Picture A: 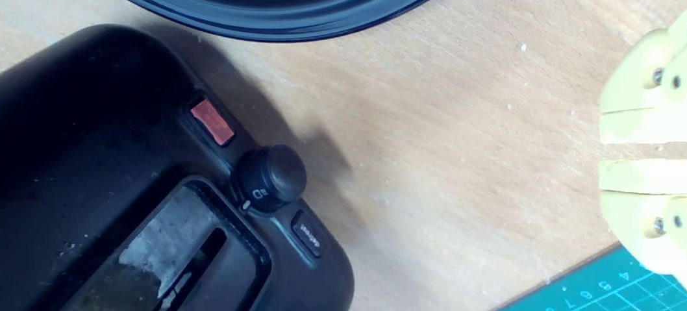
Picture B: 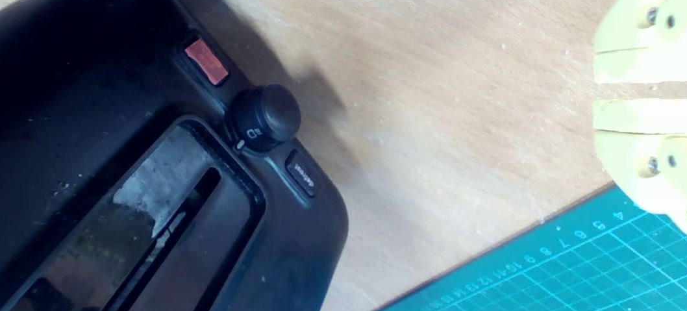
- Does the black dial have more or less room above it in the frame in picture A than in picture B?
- more
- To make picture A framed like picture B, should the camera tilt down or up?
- down
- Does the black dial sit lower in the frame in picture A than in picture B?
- yes
